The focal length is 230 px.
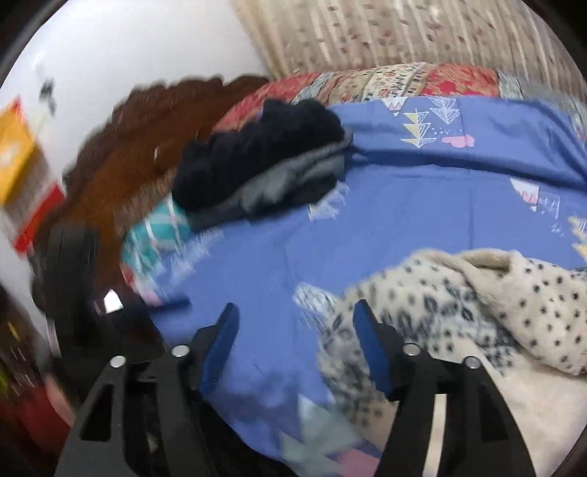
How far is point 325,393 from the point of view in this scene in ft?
0.673

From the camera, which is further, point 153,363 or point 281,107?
point 281,107

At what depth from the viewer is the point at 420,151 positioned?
1.308 feet

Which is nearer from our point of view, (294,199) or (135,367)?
(135,367)

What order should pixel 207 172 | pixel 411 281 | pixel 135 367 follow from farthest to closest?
pixel 207 172, pixel 411 281, pixel 135 367

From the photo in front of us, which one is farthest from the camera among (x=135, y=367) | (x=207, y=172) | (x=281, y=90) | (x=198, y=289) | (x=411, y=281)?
(x=281, y=90)

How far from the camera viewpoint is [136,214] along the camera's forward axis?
68.3 cm

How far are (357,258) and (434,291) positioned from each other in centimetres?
14.9

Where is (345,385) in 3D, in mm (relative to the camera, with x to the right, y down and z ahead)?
(51, 136, 190)

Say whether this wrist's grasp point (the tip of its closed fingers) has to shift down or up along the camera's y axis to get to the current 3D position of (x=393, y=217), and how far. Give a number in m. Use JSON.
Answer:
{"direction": "up", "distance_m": 0.091}

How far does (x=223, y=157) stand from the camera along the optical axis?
1.587 ft

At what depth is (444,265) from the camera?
211 millimetres

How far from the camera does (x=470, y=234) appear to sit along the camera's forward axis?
26.4 cm

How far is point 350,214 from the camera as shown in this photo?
0.403 metres

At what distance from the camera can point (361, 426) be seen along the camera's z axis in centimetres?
16.0

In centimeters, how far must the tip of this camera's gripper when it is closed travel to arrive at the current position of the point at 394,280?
13.8

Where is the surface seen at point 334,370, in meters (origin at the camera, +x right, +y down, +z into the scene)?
(0.041, 0.124, 0.203)

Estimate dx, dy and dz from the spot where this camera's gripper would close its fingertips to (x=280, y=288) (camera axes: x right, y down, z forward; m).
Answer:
(-0.022, 0.023, 0.207)

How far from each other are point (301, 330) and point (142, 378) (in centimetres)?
23.4

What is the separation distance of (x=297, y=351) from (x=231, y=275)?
0.201 meters

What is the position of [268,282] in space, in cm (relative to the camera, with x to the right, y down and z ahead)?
(-4.1, 5.4, 35.3)

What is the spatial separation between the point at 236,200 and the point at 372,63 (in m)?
1.025

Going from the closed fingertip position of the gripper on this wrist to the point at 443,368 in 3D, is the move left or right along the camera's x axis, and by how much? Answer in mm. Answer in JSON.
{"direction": "right", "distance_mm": 56}

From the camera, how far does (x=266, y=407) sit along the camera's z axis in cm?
21.2

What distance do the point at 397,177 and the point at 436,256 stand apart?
0.889ft

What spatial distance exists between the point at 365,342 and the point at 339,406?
0.154 metres
